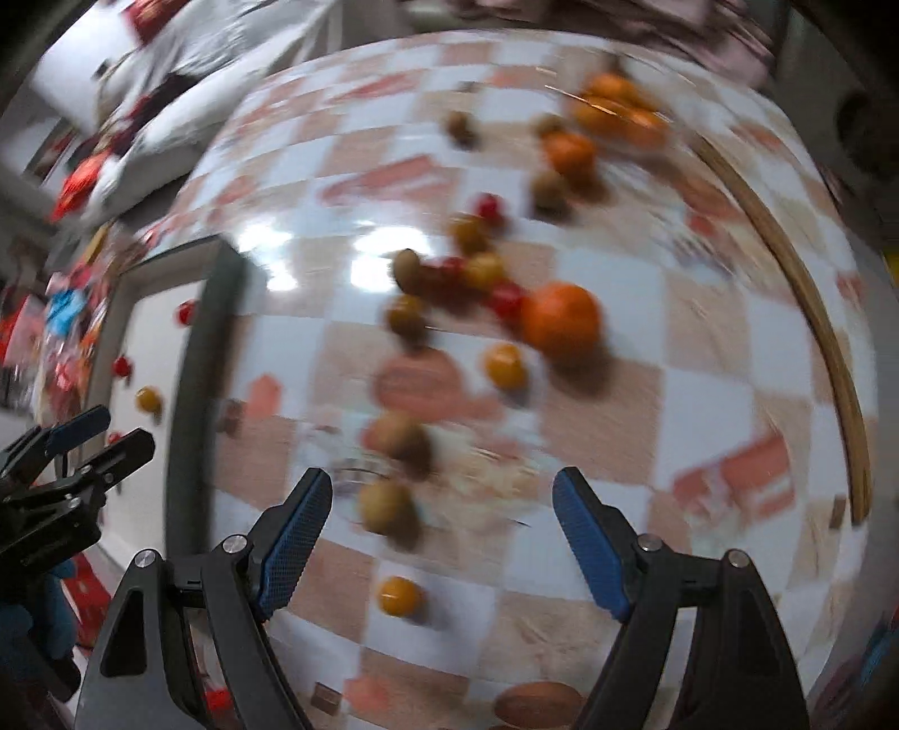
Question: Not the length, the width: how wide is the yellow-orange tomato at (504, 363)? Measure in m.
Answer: 0.018 m.

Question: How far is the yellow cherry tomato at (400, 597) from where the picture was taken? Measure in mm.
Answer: 146 mm.

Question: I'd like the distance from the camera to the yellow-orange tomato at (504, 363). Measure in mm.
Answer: 160 mm.

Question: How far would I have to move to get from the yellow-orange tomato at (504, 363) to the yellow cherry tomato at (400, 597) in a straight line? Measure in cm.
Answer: 12.5 cm.

